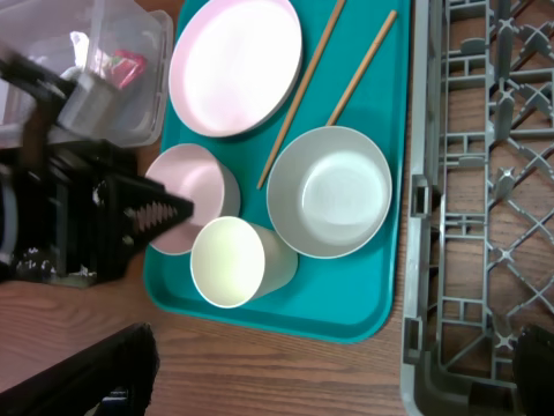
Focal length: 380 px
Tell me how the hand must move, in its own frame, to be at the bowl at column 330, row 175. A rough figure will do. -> The fingertips will meet the bowl at column 330, row 175 after a gripper-frame move of 0.01 m left, 0.06 m down and 0.29 m forward.
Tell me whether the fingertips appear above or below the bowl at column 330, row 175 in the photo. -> The fingertips appear below the bowl at column 330, row 175 in the photo.
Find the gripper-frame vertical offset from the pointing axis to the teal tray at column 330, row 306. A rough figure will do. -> The TCP, moving up or down in the end effector's frame to center on the teal tray at column 330, row 306, needs to go 0.17 m down.
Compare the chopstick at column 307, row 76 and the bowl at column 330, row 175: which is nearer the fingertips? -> Considering the chopstick at column 307, row 76 and the bowl at column 330, row 175, the one nearest the gripper tips turns out to be the bowl.
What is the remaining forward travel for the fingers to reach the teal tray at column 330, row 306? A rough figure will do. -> The remaining forward travel before the fingers are even with the teal tray is 0.22 m.
